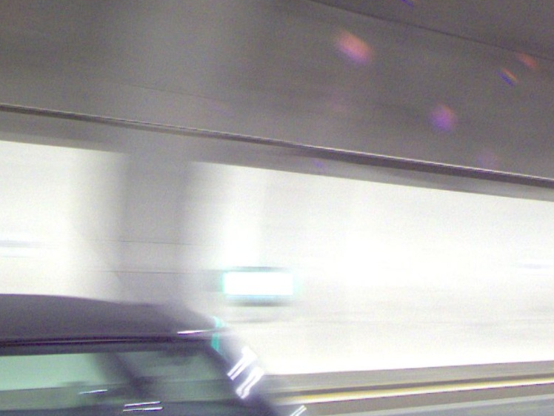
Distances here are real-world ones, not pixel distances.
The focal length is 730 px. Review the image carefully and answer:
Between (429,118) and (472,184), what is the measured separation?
67.6 inches

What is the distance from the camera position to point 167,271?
10.2 metres

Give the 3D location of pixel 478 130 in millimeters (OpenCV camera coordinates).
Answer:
(3386, -1236, 12585)

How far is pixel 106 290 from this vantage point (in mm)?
9693

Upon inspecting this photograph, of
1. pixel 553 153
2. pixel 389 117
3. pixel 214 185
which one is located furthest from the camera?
pixel 553 153

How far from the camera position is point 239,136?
10426 millimetres

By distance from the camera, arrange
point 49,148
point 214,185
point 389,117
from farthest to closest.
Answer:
point 389,117 → point 214,185 → point 49,148

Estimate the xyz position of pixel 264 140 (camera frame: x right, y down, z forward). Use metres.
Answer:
(-0.18, -0.91, 10.66)

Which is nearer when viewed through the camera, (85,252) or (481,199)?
(85,252)

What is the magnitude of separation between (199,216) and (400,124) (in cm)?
358

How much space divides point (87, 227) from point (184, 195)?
1.46 m

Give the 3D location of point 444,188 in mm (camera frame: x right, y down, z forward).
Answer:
(2898, -300, 12763)

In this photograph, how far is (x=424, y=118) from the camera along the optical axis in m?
12.0

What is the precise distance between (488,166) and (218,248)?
5354 millimetres

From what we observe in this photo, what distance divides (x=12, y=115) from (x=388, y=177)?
5955mm

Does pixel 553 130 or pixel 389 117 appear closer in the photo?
pixel 389 117

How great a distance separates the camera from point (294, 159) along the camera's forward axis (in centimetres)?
1103

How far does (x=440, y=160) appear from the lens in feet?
40.9

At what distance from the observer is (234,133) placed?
10415 millimetres

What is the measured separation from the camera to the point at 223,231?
35.0 feet

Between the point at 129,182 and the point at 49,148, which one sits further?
the point at 129,182

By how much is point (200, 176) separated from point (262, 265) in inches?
65.5

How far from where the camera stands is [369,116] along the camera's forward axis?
1141cm
